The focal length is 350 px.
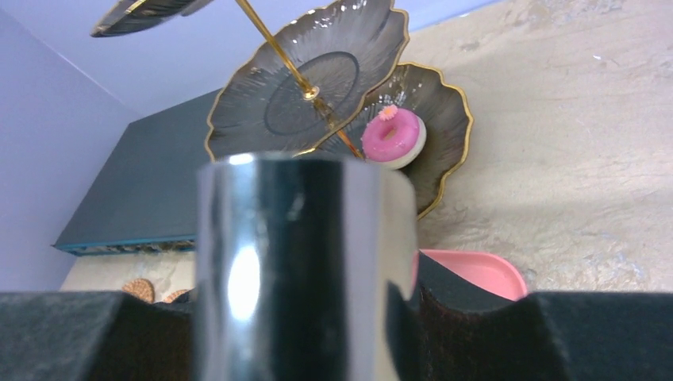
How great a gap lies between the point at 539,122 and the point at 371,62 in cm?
17.1

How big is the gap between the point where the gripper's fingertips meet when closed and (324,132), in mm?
108

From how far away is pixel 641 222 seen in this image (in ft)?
0.788

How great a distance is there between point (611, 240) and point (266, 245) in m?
0.275

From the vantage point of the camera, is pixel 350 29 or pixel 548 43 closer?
pixel 350 29

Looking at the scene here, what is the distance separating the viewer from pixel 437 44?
44.6 centimetres

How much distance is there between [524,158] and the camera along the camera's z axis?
1.006 ft

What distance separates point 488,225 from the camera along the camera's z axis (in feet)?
0.958

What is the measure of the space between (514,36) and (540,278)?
0.926ft

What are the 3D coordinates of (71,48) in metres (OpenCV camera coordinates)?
(-0.536, -0.290, 0.670)

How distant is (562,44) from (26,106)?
0.861 meters

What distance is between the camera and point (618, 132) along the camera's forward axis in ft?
0.915

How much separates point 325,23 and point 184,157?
321mm

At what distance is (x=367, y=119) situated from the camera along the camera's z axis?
41.9 centimetres

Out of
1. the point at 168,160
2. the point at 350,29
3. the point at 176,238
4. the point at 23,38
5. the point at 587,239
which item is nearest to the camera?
the point at 587,239

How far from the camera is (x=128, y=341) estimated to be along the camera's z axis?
0.116 feet

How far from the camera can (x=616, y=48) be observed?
318 millimetres

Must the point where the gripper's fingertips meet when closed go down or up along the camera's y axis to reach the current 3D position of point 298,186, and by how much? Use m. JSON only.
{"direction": "up", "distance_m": 0.017}

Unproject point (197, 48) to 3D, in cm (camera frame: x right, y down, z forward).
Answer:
(-26.5, -26.8, 62.2)

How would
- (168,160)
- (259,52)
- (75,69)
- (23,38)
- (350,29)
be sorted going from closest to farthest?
1. (350,29)
2. (259,52)
3. (168,160)
4. (23,38)
5. (75,69)

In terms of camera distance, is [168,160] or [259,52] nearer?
[259,52]

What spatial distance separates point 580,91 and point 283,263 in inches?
14.08

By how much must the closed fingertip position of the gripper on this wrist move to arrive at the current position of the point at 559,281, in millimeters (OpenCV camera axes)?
(158, 46, 96)

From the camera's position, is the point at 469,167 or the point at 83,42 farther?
the point at 83,42

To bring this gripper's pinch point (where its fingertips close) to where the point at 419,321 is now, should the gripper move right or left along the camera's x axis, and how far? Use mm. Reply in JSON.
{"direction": "right", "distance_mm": 17}

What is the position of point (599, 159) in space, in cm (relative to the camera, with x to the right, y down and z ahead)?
(20.7, -2.9, 27.5)

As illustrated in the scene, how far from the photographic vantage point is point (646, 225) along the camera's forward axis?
0.238 meters
